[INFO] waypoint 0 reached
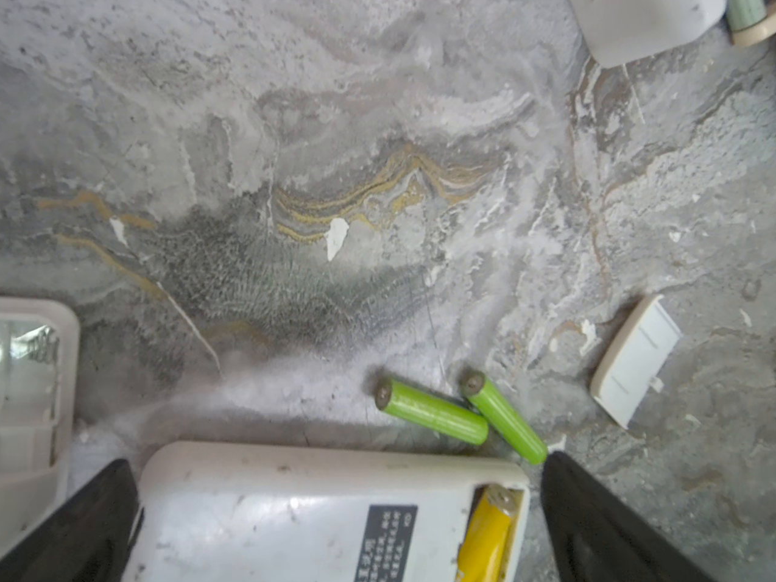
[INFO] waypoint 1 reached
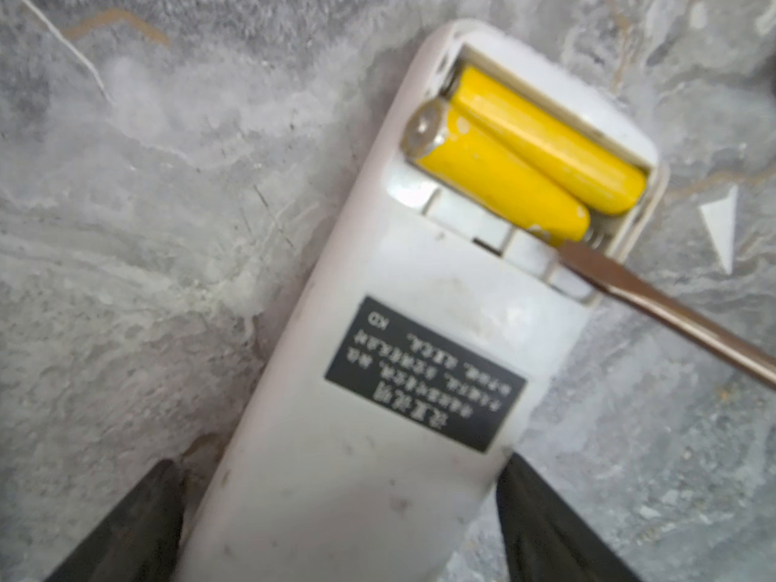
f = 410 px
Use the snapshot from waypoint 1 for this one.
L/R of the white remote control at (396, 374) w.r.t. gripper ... Right.
